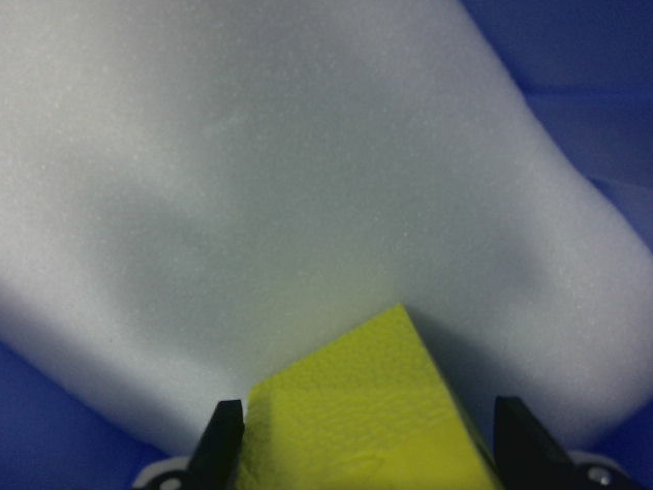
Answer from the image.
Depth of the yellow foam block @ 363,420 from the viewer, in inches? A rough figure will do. Roughly 5 inches.
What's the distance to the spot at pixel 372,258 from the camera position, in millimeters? It's roughly 152 millimeters from the lens.
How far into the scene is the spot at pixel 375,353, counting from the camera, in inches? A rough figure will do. Maybe 6 inches.
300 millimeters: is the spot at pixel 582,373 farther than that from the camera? no
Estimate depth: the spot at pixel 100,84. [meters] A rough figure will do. Roughly 0.13 meters.
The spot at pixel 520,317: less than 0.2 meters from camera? yes
